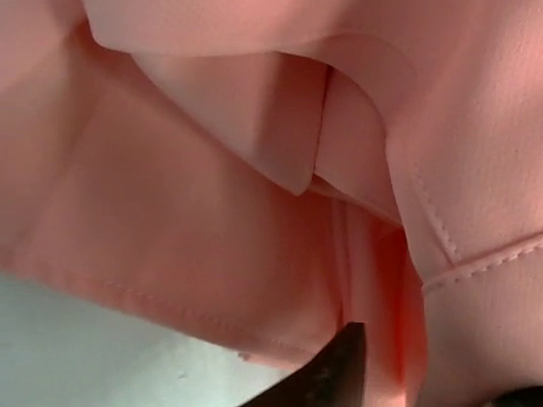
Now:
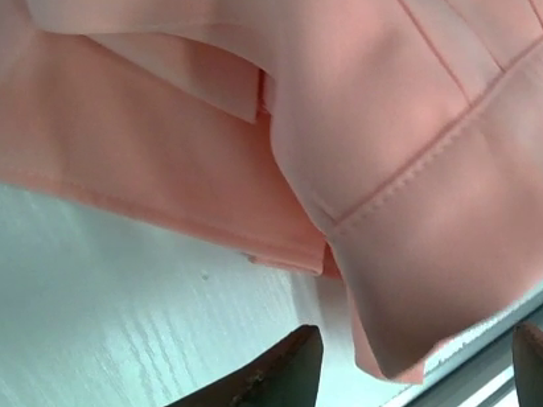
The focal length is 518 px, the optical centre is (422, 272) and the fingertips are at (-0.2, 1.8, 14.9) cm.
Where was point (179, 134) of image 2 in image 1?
[199, 207]
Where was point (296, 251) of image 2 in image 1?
[299, 350]
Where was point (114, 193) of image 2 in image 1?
[96, 275]
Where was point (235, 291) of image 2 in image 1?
[217, 394]
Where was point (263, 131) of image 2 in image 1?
[306, 208]
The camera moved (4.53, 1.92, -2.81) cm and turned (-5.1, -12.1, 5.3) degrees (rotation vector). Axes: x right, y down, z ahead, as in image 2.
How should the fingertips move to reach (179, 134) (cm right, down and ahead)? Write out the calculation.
Same point in image 1: (199, 207)
Lens distortion: small
Corrected for the turn = (199, 207) rotated by (5.1, 12.1, -5.3) degrees = (311, 180)
Shift in x = 311 - 179 = 132 px
Pixels from centre = 311 - 422 = -111 px
Depth = (focal length × move right - pixels from centre × move ahead) / shift = (518 × 4.53 - (-111) × (-2.81)) / 132 = (2346.54 - 311.91) / 132 = 2034.63 / 132 = 15.4 cm
Right of the camera = (x - centre x) × depth / focal length = (179 - 422) × 15.4 / 518 = -7.2 cm
Down from the camera = (y - centre y) × depth / focal length = (134 - 272) × 15.4 / 518 = -4.1 cm
Offset = (right, down, depth) - fingertips = (-7.2, -4.1, 15.4) - (-0.2, 1.8, 14.9) = (-7.0, -5.9, 0.5) cm
Between the fingers? no
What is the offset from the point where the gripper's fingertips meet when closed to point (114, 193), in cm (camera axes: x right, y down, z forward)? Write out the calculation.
Same point in image 1: (96, 275)
Lens distortion: small
Corrected for the turn = (96, 275) rotated by (5.1, 12.1, -5.3) degrees = (232, 253)
Shift in x = 232 - 114 = 118 px
Pixels from centre = 232 - 422 = -190 px
Depth = (focal length × move right - pixels from centre × move ahead) / shift = (518 × 4.53 - (-190) × (-2.81)) / 118 = (2346.54 - 533.9) / 118 = 1812.64 / 118 = 15.4 cm
Right of the camera ≈ -9.3 cm
Down from the camera ≈ -2.4 cm
Offset = (right, down, depth) - fingertips = (-9.3, -2.4, 15.4) - (-0.2, 1.8, 14.9) = (-9.1, -4.2, 0.5) cm
Between the fingers? no
